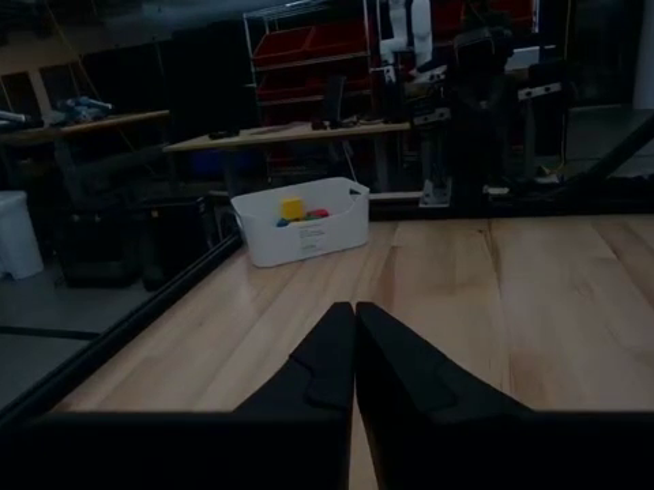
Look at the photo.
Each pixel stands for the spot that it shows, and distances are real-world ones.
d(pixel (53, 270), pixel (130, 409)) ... 339 cm
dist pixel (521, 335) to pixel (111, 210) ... 273 cm
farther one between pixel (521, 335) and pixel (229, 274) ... pixel (229, 274)
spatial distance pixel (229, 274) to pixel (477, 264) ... 33 cm
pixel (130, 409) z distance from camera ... 37 cm
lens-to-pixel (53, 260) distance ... 329 cm
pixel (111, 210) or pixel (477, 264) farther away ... pixel (111, 210)
